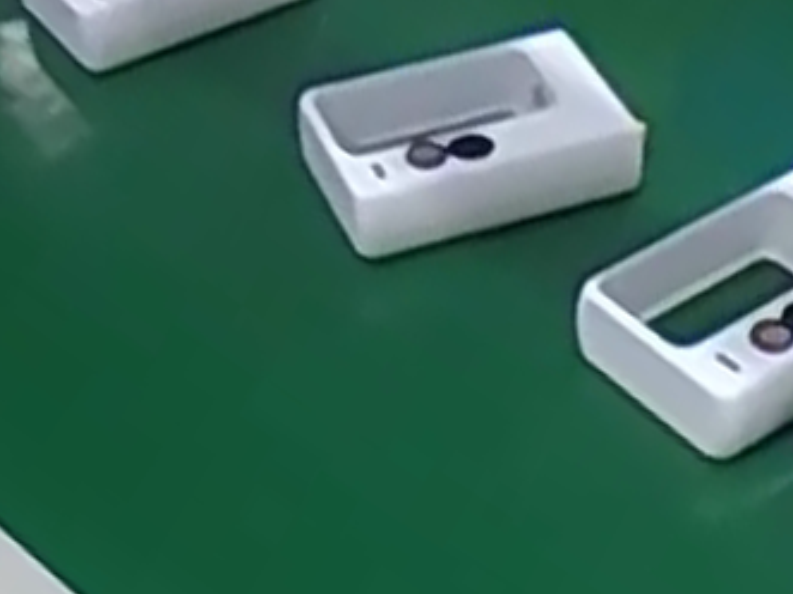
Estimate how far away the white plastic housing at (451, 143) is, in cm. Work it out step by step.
Edge pixels: (313, 181), (623, 101)
Physical span ≈ 10.3 cm
Span in pixels = √((623 − 313)² + (181 − 101)²) = 320 px
Focal length ≈ 1860 px
Distance = focal length × physical span / span in pixels = 1860 × 10.3 / 320 = 59.9 cm
